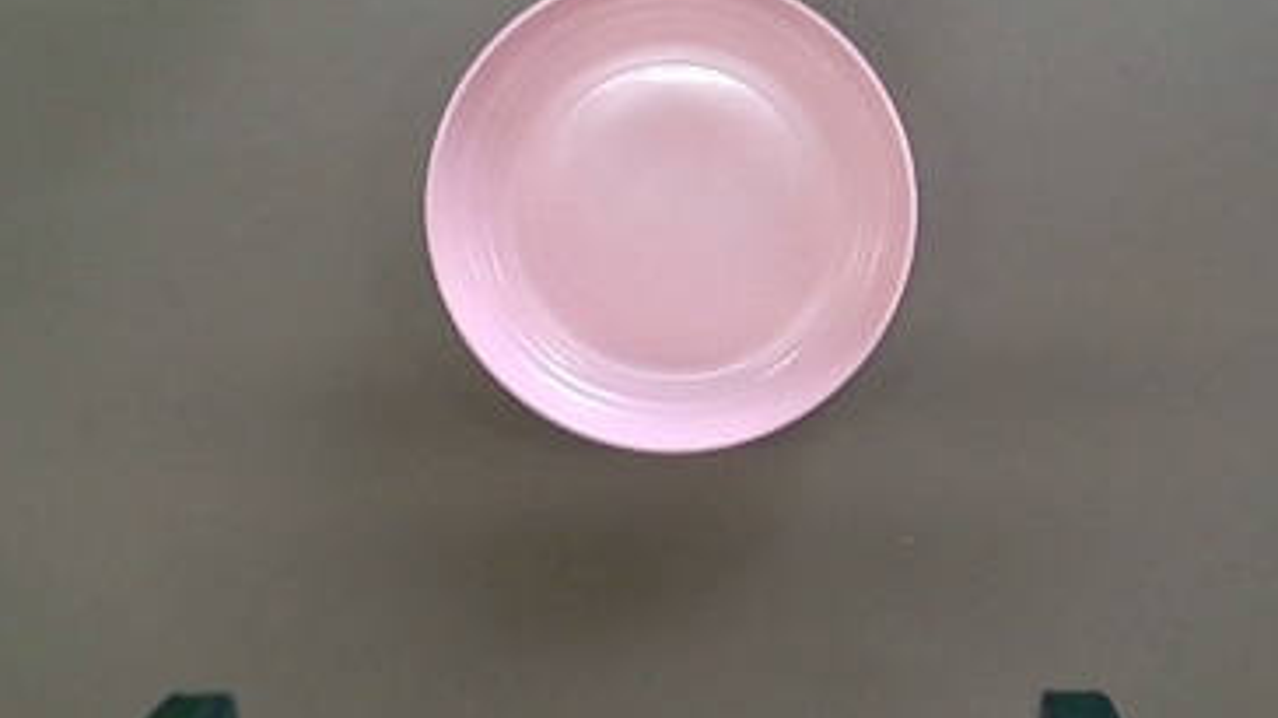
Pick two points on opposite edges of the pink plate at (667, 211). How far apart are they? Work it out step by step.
Actual size ≈ 19.8 cm
Edges: (428, 208), (915, 208)
Size in the image = 915 - 428 = 487 px
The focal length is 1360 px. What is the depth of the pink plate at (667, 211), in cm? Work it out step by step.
Distance from the camera = focal length * actual size / size in the image = 1360 * 19.8 / 487 = 55.3 cm
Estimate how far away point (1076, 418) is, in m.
0.58
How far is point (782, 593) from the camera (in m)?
0.59
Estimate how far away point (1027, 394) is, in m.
0.58
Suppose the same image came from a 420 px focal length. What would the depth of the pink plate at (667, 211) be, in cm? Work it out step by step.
Distance from the camera = focal length * actual size / size in the image = 420 * 19.8 / 487 = 17.1 cm
